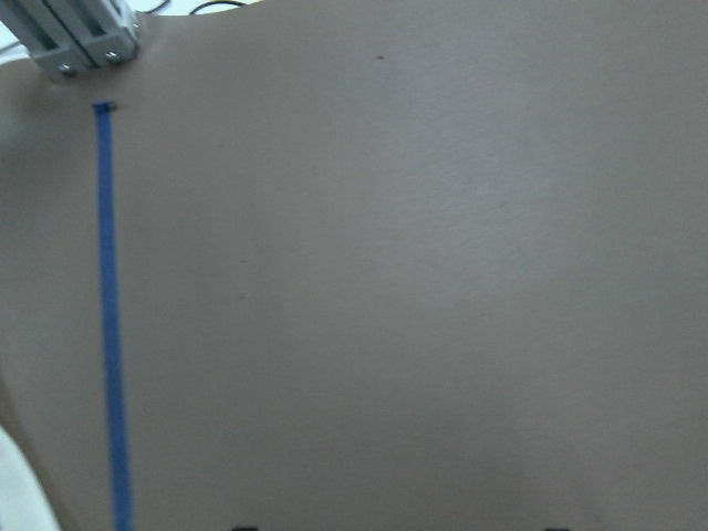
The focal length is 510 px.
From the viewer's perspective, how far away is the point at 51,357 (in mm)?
279

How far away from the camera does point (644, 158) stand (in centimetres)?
28.1

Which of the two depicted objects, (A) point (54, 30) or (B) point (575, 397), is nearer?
(B) point (575, 397)

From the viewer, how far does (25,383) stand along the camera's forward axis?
27.5cm

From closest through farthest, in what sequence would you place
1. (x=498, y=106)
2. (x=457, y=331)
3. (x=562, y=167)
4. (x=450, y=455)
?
(x=450, y=455) < (x=457, y=331) < (x=562, y=167) < (x=498, y=106)

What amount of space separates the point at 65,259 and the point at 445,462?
242mm

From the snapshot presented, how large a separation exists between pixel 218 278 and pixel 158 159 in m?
0.094

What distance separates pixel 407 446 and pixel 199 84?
0.859 ft

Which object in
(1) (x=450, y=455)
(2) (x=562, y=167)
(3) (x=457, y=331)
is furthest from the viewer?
(2) (x=562, y=167)

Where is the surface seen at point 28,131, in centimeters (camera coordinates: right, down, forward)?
(-22.0, -8.9, 34.3)

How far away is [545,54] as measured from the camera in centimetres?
31.5

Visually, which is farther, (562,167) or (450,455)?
(562,167)

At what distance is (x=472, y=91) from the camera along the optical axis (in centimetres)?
31.2

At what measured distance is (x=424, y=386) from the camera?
24.9 cm

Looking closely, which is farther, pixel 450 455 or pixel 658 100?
pixel 658 100

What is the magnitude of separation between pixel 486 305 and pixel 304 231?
0.107 meters

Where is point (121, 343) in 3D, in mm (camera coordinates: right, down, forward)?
(-127, 43, 277)

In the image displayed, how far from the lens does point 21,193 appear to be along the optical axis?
12.79 inches

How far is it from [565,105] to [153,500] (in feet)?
1.005

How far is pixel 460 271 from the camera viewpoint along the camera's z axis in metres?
0.269

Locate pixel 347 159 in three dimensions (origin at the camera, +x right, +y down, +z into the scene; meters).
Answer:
(-0.004, -0.062, 0.304)

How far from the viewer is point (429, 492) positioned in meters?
0.231

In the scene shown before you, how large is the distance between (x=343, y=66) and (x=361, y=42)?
0.023 metres
